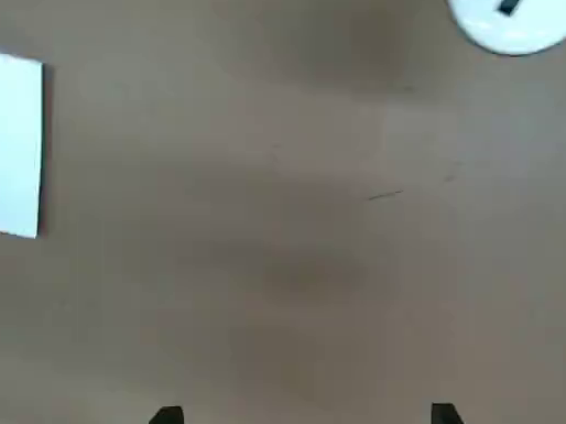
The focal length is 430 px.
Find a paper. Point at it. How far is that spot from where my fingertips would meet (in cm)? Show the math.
Where the fingertips would meet: at (311, 407), depth ≈ 15.6 cm
Paper: at (11, 141), depth ≈ 52.3 cm
Forward = object depth − fingertip depth = 52.3 − 15.6 = 36.7 cm
Right of the fingertips ≈ -39.1 cm
Down from the fingertips ≈ -19.9 cm
Distance = √(forward² + right² + down²) = √(36.7² + (-39.1)² + (-19.9)²) = 57.2 cm
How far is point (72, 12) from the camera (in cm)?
47.9
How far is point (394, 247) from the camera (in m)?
0.48
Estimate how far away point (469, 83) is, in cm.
43.0
